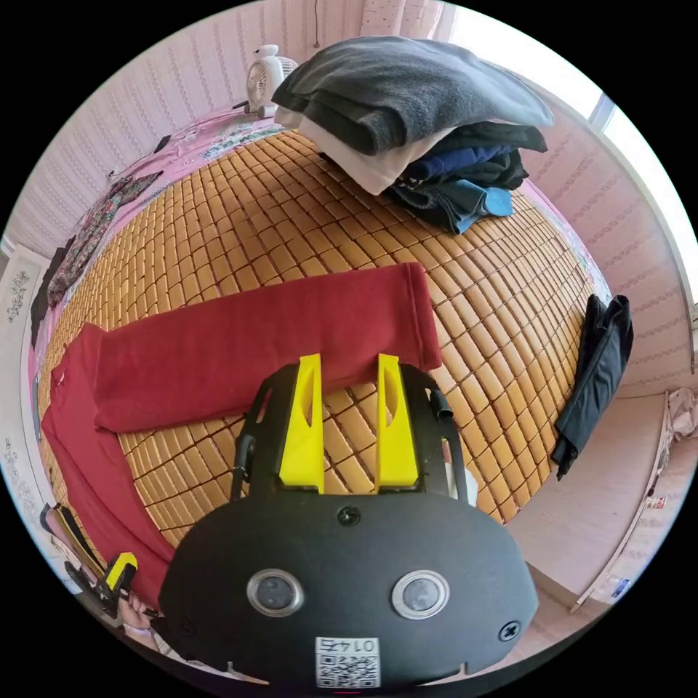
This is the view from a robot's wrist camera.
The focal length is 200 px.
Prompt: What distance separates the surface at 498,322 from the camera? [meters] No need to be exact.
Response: 0.22 m

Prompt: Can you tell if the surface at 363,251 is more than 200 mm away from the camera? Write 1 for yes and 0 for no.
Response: 1

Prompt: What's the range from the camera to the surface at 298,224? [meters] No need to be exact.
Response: 0.25 m

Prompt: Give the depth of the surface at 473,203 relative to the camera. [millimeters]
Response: 186 mm

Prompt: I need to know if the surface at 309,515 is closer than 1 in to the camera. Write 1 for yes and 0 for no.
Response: 0

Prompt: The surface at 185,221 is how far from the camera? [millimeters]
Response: 265 mm

